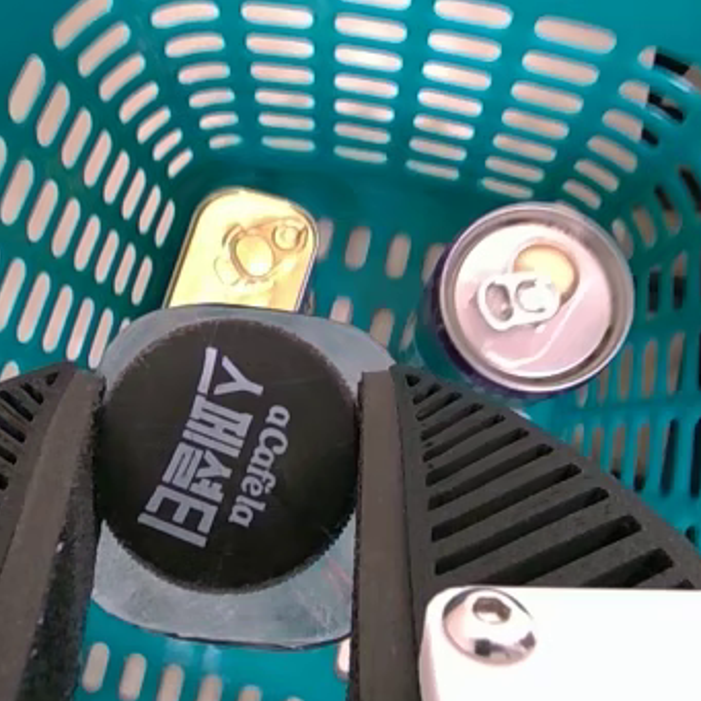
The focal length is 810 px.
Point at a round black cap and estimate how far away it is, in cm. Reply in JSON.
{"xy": [227, 443], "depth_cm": 11.3}
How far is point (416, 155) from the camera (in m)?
0.360
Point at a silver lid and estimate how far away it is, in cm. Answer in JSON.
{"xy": [537, 288], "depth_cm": 23.0}
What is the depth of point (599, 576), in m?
0.079
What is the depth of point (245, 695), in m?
0.358
